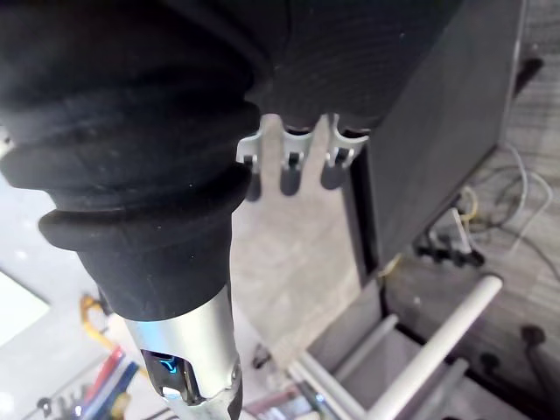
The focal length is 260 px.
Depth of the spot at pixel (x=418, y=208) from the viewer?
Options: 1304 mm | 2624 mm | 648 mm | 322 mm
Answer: 322 mm
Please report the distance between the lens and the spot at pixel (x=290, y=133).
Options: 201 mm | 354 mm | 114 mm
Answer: 114 mm
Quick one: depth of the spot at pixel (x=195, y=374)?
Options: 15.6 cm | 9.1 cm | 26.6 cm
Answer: 9.1 cm
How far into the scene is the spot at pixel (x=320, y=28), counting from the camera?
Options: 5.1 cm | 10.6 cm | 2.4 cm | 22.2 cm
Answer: 5.1 cm
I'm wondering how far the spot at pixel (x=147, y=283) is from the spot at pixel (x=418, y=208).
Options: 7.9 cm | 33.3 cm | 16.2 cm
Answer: 33.3 cm
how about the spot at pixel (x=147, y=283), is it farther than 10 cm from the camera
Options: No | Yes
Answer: No
